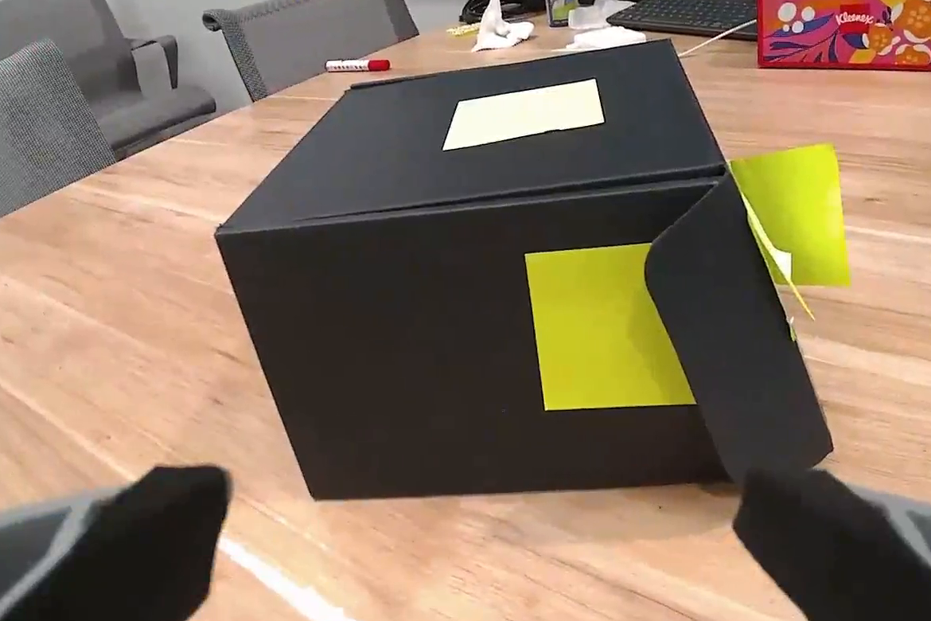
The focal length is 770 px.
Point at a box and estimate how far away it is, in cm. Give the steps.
Position in the image: (534, 306)
Endpoints: (247, 326), (759, 251)
Apparent span = √((759 − 247)² + (326 − 251)²) = 517 px
Actual span ≈ 21.7 cm
Depth = focal length × actual span ÷ apparent span = 770 × 21.7 ÷ 517 = 32.3 cm
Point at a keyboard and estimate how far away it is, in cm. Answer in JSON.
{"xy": [675, 15], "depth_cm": 119.4}
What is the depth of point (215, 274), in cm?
65.6
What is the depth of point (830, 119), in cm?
75.3
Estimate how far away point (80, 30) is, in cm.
243.7
